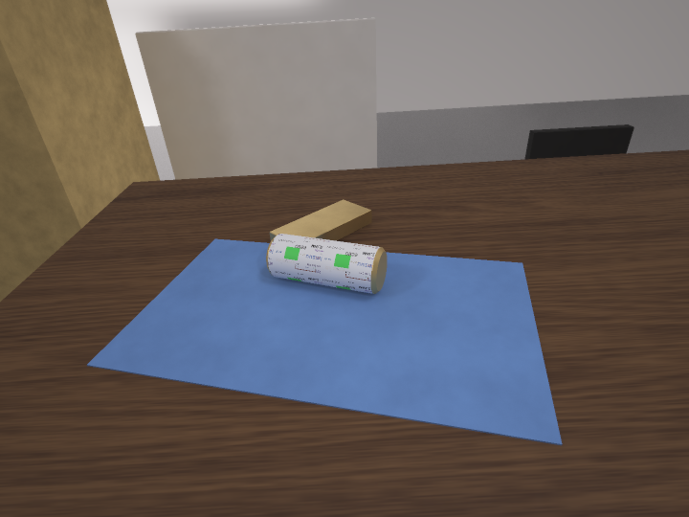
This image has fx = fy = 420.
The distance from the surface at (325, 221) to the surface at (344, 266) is 15.1cm.
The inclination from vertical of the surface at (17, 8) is 0°.
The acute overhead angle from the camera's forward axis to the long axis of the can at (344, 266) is 68°.
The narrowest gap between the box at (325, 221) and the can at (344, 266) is 0.7cm.
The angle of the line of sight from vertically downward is 58°.
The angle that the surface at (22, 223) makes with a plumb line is 0°.
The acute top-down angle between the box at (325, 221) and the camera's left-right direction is 44°.
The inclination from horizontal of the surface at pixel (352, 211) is 0°.
